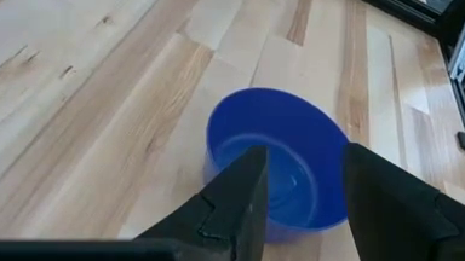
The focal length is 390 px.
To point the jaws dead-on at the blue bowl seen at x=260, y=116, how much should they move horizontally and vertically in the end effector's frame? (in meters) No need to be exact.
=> 0.02m to the left; 0.08m down.
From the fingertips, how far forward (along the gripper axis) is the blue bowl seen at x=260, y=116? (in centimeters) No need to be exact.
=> Roughly 21cm.
